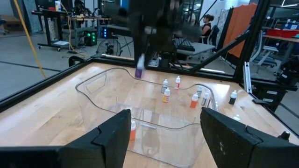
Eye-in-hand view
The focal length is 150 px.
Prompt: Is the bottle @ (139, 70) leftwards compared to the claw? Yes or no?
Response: yes

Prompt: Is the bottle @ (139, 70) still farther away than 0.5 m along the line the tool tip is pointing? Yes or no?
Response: no

